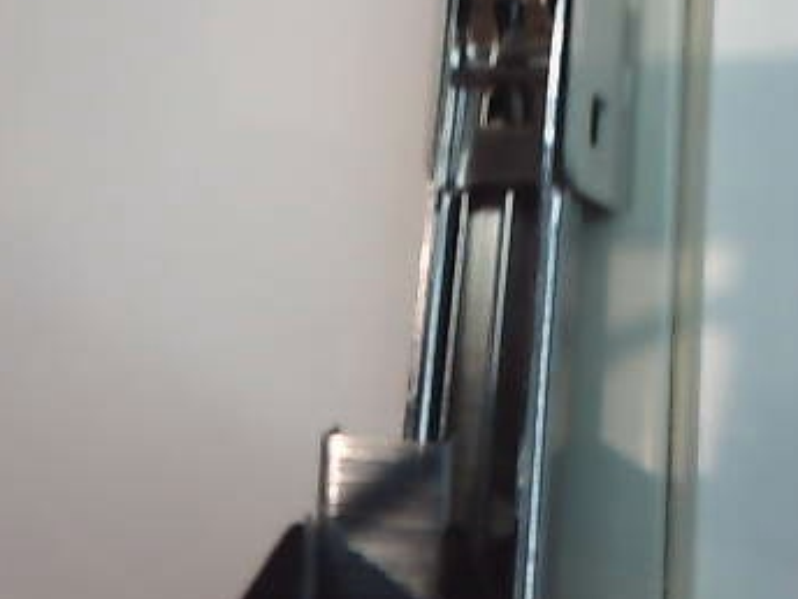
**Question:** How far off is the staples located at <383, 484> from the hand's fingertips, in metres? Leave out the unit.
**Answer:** 0.007

